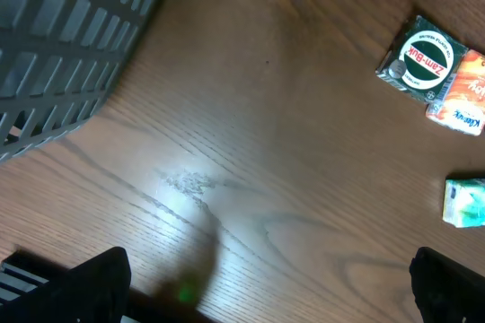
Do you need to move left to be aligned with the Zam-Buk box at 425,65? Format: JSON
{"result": false}
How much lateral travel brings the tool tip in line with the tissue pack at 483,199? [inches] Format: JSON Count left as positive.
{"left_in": -9.4}
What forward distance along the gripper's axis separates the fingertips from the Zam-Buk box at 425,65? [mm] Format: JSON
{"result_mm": 232}
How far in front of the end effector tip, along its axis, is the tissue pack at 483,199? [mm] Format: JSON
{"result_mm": 197}
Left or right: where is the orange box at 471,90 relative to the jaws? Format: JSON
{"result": "right"}
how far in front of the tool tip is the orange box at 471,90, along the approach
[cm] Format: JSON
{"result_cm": 22.2}
